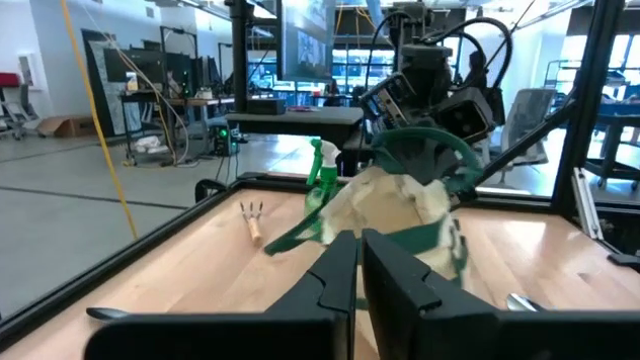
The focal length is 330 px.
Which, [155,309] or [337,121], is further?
[337,121]

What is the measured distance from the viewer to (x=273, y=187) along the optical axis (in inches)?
31.99

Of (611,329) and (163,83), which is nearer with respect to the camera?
(611,329)

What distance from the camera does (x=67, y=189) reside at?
3.42 metres

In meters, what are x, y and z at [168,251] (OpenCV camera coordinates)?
(-0.235, 0.111, 0.509)

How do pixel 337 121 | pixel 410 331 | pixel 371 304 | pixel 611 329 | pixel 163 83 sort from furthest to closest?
1. pixel 163 83
2. pixel 337 121
3. pixel 371 304
4. pixel 410 331
5. pixel 611 329

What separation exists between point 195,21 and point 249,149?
2.62m

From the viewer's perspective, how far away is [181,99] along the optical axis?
4521 millimetres

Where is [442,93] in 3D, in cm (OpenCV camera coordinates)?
(15.2, -10.8, 40.5)

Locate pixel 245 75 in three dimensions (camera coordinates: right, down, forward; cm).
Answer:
(-26.9, -38.0, 119.4)

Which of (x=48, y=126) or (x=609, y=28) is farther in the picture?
(x=48, y=126)

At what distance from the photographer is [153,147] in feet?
15.26

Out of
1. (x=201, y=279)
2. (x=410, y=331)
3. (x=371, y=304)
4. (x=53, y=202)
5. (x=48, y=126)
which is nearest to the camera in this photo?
(x=410, y=331)

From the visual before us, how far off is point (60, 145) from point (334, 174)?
6.31 meters

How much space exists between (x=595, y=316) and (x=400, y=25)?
616mm

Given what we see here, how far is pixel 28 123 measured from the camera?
17.080 feet

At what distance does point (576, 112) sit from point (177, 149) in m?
4.85

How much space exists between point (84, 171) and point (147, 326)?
5024mm

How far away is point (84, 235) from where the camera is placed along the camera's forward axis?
246.7 cm

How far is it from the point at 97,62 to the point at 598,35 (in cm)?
555.8

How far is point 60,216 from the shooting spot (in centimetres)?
278.4

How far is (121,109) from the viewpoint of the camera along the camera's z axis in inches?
186.47

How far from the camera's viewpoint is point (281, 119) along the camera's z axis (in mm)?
1126
